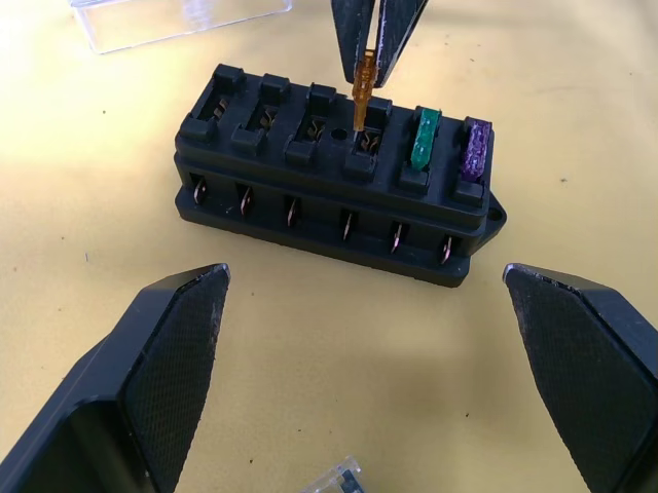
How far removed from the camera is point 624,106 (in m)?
0.16

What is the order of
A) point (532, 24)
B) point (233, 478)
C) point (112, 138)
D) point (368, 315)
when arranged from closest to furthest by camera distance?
point (233, 478) < point (368, 315) < point (112, 138) < point (532, 24)

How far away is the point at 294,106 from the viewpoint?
12.2 cm

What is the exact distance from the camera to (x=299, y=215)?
0.401 feet

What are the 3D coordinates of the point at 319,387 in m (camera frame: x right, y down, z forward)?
(-0.003, 0.039, 0.107)

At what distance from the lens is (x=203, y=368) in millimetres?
84

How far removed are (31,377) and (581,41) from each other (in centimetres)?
24.4

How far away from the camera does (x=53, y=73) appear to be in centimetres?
16.0

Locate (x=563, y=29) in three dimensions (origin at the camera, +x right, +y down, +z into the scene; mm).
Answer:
(110, -98, 188)

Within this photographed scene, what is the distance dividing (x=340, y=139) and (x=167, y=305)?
0.07 m

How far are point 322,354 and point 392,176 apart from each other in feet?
0.17

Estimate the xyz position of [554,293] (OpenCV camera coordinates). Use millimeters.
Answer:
(45, 11, 81)

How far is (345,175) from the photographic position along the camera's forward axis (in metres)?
0.11

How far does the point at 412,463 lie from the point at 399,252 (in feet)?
0.18

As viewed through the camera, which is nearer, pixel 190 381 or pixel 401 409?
pixel 190 381

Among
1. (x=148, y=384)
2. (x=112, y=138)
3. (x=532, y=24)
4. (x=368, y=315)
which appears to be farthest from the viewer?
(x=532, y=24)

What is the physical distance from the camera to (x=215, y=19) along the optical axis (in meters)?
0.18

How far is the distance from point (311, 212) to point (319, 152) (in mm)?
18

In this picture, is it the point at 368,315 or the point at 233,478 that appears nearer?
the point at 233,478

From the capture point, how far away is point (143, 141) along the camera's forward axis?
0.15 metres

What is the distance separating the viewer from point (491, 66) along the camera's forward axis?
0.17 m

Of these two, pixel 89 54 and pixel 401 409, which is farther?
pixel 89 54

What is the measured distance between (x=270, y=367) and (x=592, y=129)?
14.8cm
